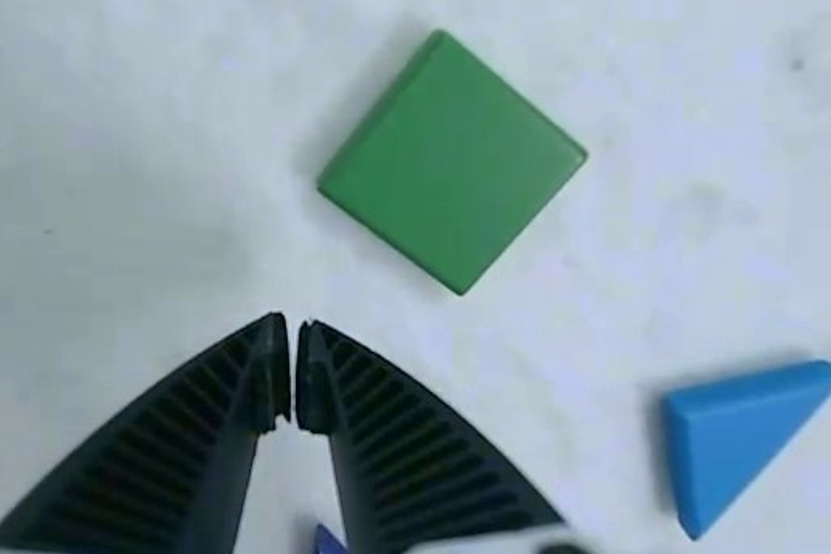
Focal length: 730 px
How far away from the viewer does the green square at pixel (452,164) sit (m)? 0.135 m
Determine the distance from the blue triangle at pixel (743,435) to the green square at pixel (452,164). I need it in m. 0.087 m
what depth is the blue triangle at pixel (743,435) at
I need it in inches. 6.1 in
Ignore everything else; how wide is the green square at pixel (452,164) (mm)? 37 mm
